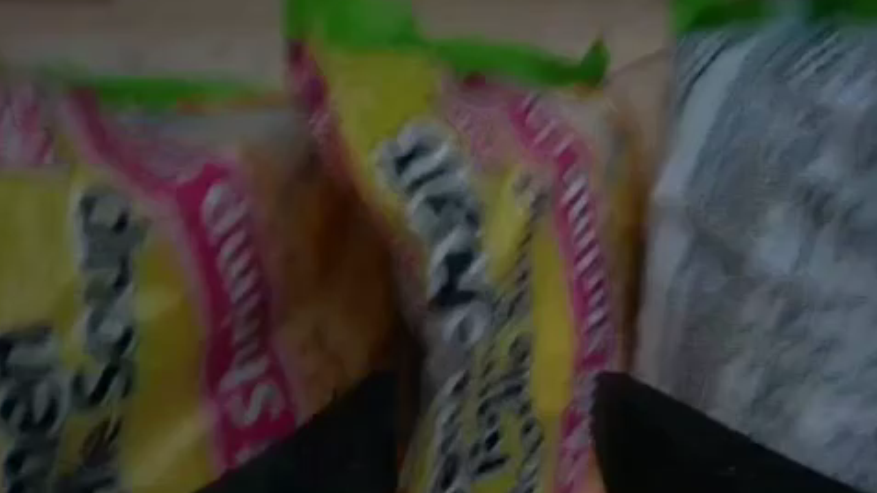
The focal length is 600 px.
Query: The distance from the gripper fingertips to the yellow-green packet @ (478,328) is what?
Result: approx. 1.4 centimeters
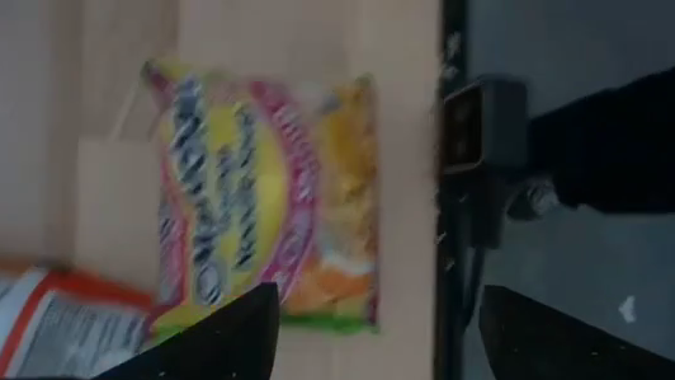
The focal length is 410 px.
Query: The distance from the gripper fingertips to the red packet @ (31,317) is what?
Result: approx. 15.6 centimeters
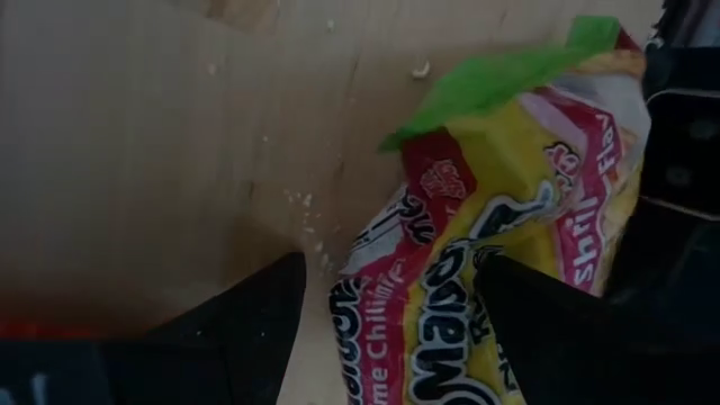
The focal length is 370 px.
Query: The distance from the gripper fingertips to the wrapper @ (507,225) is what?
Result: approx. 3.7 centimeters
